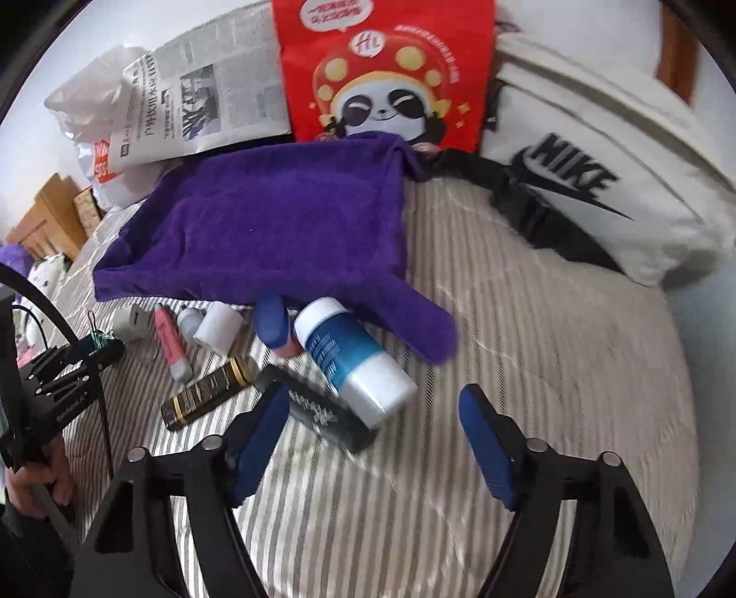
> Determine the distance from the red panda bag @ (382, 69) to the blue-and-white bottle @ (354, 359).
About 11.3 in.
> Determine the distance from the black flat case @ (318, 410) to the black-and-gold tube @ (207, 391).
About 3.2 in.
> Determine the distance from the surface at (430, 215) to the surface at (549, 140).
About 6.0 in.
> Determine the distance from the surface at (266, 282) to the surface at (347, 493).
About 5.5 in.
